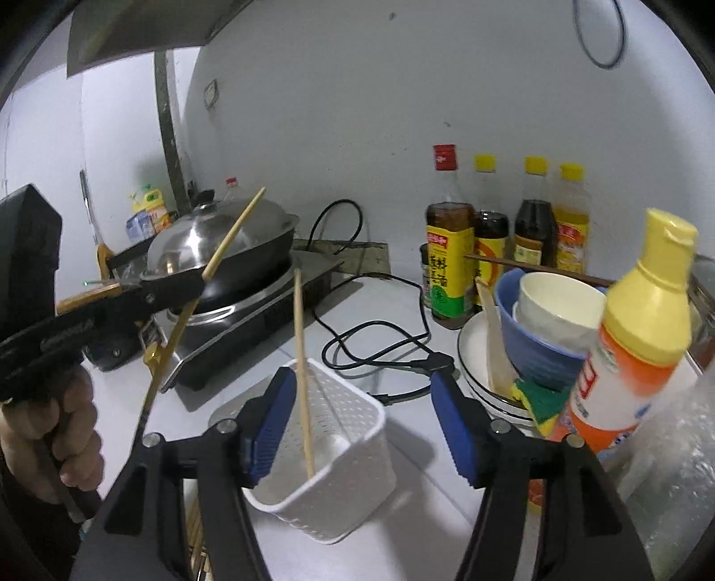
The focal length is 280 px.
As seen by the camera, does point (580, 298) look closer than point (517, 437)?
No

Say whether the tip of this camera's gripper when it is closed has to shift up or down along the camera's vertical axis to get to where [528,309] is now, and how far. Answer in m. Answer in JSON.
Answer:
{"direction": "up", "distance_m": 0.027}

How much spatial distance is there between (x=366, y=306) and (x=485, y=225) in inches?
10.01

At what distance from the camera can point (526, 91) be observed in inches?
10.14

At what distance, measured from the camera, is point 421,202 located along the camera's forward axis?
18.37 inches

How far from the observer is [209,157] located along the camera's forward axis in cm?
80.5

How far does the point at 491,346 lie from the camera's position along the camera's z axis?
26.8 cm

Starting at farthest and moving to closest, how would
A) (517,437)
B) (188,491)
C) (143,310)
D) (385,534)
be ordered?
(188,491), (385,534), (143,310), (517,437)

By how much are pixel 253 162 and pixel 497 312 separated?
2.390ft

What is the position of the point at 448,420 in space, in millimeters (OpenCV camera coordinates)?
(34, 47, 95)

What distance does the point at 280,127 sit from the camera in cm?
55.8

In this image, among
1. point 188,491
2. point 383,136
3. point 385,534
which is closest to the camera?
point 385,534

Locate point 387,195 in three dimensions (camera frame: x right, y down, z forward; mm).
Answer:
(50, -200, 501)

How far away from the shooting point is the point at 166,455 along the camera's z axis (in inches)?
2.38

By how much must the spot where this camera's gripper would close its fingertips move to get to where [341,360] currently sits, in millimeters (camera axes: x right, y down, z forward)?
(-30, 50, 253)

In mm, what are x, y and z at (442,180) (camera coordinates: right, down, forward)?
(105, -156, 323)

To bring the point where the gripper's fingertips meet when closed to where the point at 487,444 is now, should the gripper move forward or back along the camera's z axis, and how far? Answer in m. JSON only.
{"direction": "back", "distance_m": 0.059}

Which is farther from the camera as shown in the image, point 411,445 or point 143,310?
point 411,445

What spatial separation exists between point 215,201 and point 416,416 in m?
0.48

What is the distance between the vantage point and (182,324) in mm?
150

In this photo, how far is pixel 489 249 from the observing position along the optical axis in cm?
35.5

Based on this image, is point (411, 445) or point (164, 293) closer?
point (164, 293)

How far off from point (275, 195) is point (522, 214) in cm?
61.2

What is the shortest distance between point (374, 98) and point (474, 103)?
18.7cm

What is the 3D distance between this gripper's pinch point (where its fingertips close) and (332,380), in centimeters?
7.5

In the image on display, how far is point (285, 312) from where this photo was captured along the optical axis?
1.506 ft

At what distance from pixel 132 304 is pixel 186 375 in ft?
0.87
